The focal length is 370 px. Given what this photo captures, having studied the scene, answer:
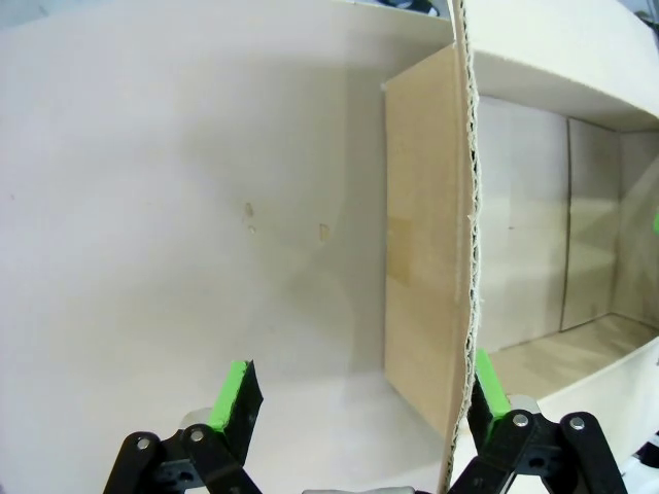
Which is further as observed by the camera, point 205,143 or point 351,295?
point 351,295

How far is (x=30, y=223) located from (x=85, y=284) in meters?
0.067

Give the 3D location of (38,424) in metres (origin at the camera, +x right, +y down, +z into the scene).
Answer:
(-0.261, 0.154, 0.235)

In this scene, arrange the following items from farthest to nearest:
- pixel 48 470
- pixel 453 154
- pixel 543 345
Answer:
pixel 543 345 > pixel 48 470 > pixel 453 154

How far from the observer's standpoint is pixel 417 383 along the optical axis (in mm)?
255

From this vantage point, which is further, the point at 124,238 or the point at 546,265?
the point at 546,265

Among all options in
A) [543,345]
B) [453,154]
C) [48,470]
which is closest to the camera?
[453,154]

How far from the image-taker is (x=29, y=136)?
20.7 cm

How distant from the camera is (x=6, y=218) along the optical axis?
0.689 feet

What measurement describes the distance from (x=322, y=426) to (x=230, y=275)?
0.523 feet

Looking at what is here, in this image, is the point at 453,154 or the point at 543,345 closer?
the point at 453,154

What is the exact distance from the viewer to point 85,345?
0.242m

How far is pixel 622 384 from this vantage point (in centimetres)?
28.6

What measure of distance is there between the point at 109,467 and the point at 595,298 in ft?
1.867

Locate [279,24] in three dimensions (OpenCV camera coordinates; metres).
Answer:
(-0.038, -0.175, 0.248)

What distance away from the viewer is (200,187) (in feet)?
0.828

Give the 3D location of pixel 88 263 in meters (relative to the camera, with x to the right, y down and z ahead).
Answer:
(-0.178, 0.008, 0.236)

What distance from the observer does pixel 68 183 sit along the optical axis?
0.732 feet

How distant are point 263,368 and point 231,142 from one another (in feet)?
0.576

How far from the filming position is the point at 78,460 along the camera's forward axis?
249mm

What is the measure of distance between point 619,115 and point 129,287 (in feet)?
1.598

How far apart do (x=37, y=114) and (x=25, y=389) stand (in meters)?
0.228

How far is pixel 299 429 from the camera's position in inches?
11.93
